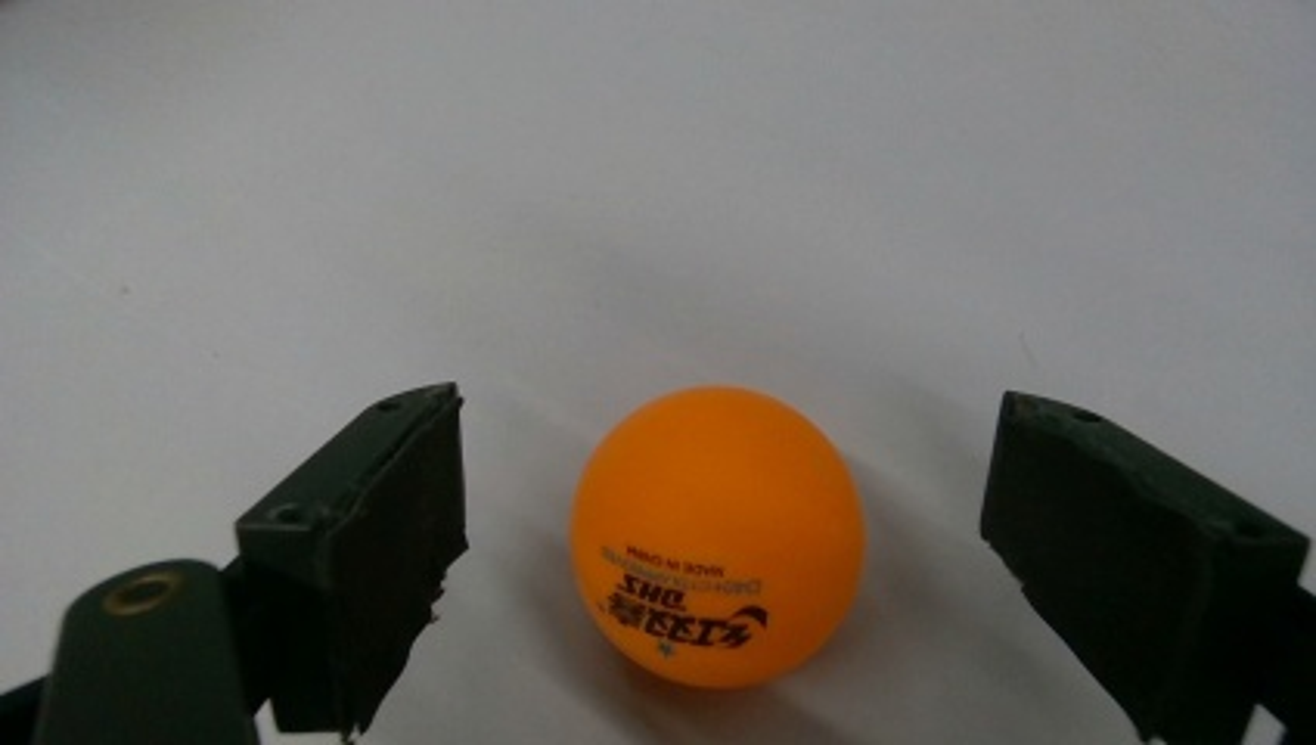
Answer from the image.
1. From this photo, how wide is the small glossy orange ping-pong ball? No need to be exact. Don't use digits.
four centimetres
